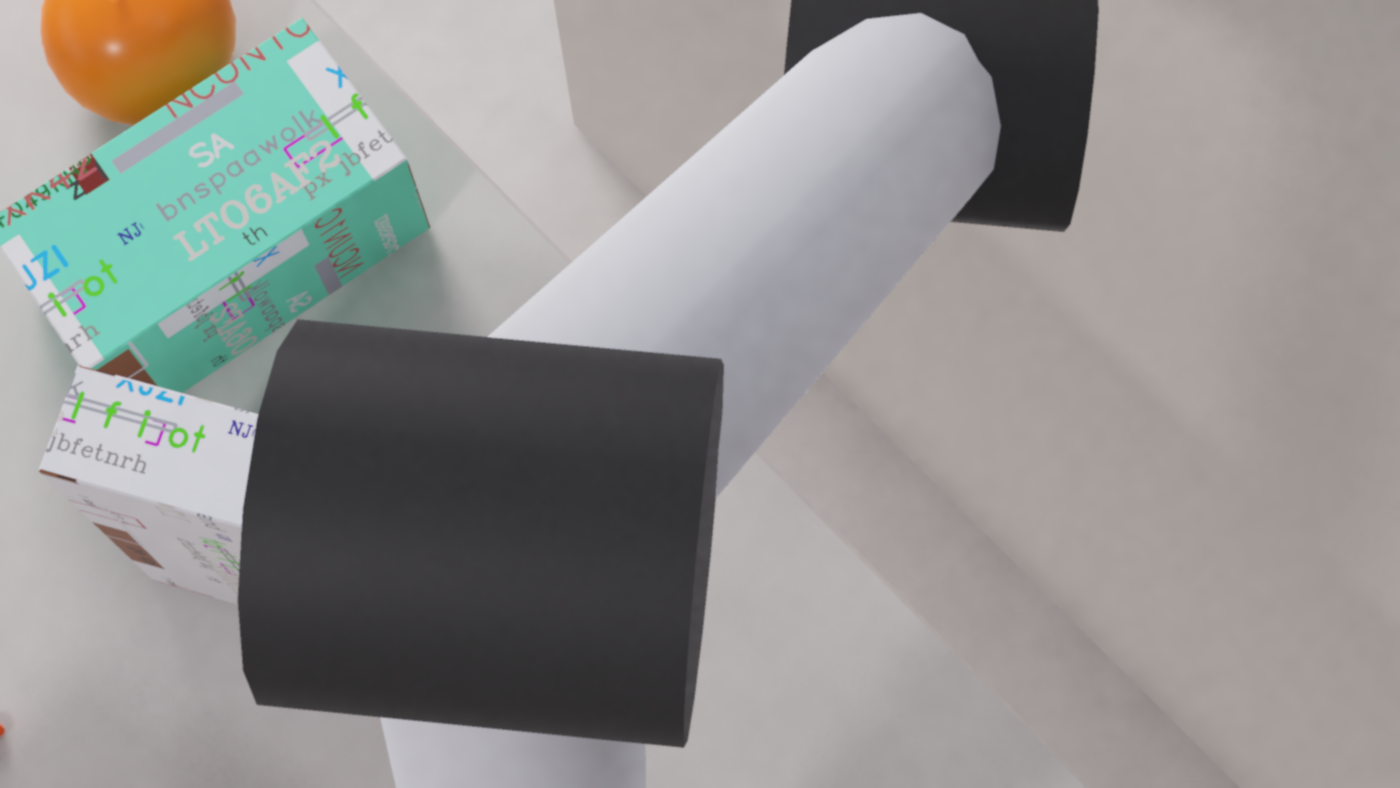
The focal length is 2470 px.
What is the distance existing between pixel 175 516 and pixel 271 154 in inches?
6.94

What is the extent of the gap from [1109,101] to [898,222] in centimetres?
47.5

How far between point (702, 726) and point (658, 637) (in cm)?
50.4

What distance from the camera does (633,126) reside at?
5.478 feet

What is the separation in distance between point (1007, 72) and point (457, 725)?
0.833 ft

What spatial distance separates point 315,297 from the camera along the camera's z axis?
976mm

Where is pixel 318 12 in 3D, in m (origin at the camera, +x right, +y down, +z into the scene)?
(-0.157, -0.157, 1.019)

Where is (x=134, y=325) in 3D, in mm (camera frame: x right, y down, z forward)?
(-207, -25, 903)

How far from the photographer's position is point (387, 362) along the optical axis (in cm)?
45.0

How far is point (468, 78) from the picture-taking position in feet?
5.935

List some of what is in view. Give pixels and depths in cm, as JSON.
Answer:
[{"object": "box", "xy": [215, 217], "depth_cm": 91.5}]

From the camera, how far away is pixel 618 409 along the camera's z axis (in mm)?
444

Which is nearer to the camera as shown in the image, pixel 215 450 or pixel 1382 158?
pixel 215 450

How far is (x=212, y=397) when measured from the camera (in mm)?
972

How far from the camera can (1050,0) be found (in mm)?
649

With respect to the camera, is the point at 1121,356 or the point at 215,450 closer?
the point at 215,450

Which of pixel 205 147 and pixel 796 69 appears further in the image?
pixel 205 147

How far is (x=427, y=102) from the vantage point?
180.4cm
